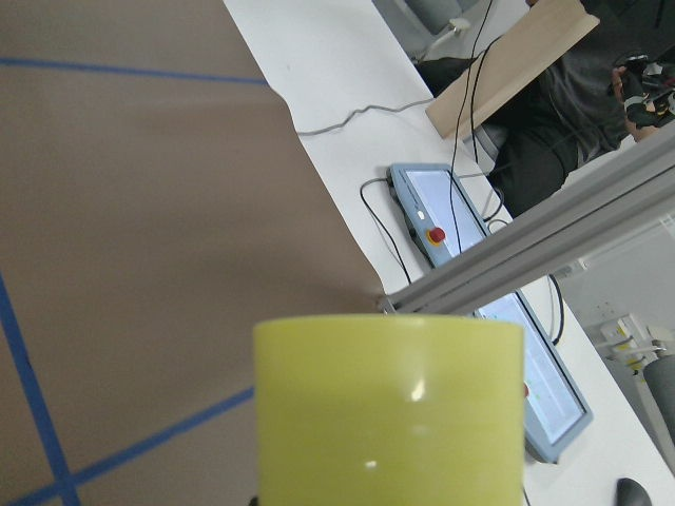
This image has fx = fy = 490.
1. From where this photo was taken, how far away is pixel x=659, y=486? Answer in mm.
~1014 millimetres
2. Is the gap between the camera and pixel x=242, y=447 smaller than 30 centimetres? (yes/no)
no
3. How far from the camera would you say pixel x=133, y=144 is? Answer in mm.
~515 millimetres
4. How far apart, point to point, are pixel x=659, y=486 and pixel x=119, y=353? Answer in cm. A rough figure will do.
~113 centimetres
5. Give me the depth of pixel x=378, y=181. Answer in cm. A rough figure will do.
~94 centimetres
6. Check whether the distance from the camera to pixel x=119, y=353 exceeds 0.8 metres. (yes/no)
no
